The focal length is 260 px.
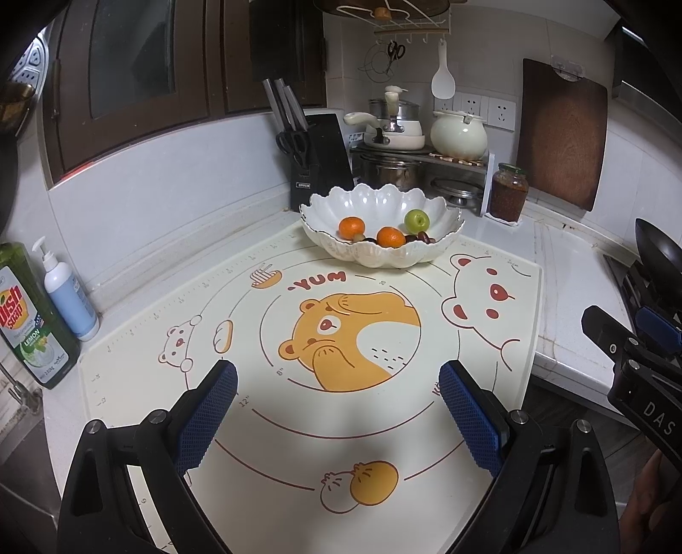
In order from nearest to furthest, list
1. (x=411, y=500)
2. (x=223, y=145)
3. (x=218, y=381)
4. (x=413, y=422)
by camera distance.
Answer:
1. (x=218, y=381)
2. (x=411, y=500)
3. (x=413, y=422)
4. (x=223, y=145)

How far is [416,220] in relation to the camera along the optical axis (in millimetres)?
452

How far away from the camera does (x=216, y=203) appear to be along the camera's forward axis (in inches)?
19.43

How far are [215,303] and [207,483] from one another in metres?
0.252

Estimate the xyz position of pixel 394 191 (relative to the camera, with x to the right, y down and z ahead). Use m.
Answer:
(0.125, -0.213, 0.537)

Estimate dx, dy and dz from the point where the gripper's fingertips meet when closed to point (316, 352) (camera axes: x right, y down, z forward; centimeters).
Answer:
(-2.3, 3.4, 15.3)

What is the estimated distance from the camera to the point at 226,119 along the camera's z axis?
1.393 ft

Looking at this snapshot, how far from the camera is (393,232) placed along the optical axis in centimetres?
40.3

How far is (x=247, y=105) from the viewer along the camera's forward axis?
1.613ft

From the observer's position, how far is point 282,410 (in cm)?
22.8

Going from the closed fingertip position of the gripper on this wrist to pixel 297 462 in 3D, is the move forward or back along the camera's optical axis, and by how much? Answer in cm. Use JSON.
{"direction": "forward", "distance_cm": 5.5}

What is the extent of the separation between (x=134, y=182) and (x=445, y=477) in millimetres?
592

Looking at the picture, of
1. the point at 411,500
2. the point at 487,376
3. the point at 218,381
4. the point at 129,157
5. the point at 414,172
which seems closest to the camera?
the point at 218,381

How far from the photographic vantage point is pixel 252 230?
547mm

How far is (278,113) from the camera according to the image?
0.456 meters

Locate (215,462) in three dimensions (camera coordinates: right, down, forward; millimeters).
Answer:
(-111, 156, 179)

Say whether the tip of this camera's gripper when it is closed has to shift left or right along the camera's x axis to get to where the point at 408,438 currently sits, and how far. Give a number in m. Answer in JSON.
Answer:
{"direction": "right", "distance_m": 0.063}

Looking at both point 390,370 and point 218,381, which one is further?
point 390,370

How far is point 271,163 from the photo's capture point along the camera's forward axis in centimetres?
56.3

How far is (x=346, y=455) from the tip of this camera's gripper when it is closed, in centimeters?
12.2

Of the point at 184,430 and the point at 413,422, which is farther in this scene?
the point at 413,422

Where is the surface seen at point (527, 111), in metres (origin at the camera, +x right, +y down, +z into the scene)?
(0.517, -0.488, 0.448)

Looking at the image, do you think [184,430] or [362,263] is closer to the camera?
[184,430]

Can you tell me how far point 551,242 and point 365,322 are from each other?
0.557 meters

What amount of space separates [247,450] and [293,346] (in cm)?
12.9

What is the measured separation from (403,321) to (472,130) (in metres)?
0.544

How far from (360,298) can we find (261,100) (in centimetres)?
56.2
